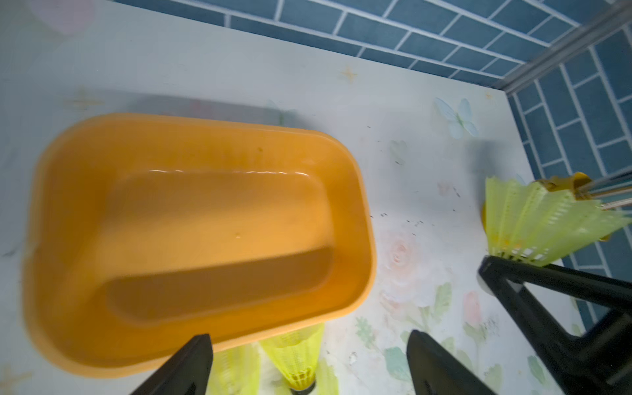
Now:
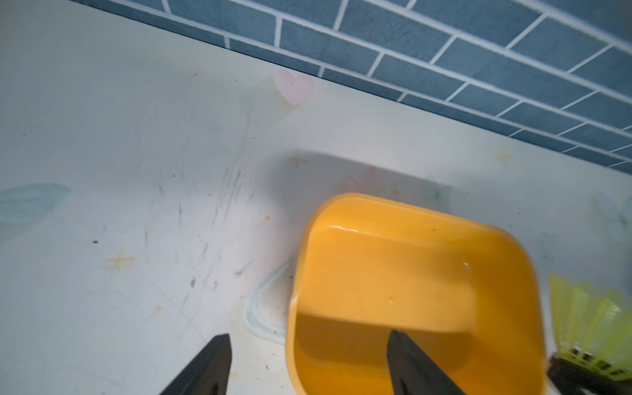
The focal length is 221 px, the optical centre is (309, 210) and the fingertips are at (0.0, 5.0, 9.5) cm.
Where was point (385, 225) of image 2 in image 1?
[202, 155]
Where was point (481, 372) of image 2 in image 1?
[336, 276]
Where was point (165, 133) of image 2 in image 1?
out of view
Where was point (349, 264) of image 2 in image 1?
[178, 210]
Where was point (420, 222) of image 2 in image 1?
[238, 142]
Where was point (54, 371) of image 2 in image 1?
out of view
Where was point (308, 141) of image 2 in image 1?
[99, 78]
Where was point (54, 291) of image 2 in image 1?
out of view
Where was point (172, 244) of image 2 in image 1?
out of view
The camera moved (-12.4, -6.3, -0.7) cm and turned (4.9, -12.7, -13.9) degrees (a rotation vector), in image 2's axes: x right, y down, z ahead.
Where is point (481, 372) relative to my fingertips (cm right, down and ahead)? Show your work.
In image 1: (336, 276)
Lens distortion: small
With the camera's turn undone = (336, 276) rotated by (-4.9, 12.7, 13.9) degrees = (368, 312)
Parallax in x = 368 - 481 = -113 px
Pixels from centre = 368 - 309 = 59 px
Depth = (focal length · move right - pixels from centre · move ahead) / parallax = (221 · (-12.4) - 59 · (-0.7)) / (-113) = (-2740.4 - (-41.3)) / (-113) = -2699.1 / (-113) = 23.9 cm
Right of the camera ≈ 18.8 cm
Down from the camera ≈ 16.4 cm
From the fingertips = (right, down, depth) - fingertips = (18.8, 16.4, 23.9) - (0.0, 5.0, 9.5) = (18.8, 11.4, 14.4) cm
If I closed now, would that point be between the fingertips? no
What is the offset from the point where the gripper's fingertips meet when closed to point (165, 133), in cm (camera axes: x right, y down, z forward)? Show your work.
In image 1: out of view, so can't triangulate
Estimated depth ≈ 23.8 cm
Right of the camera ≈ -15.4 cm
Down from the camera ≈ -7.8 cm
From the fingertips = (right, down, depth) - fingertips = (-15.4, -7.8, 23.8) - (0.0, 5.0, 9.5) = (-15.4, -12.8, 14.3) cm
If I closed now, would that point be between the fingertips? no
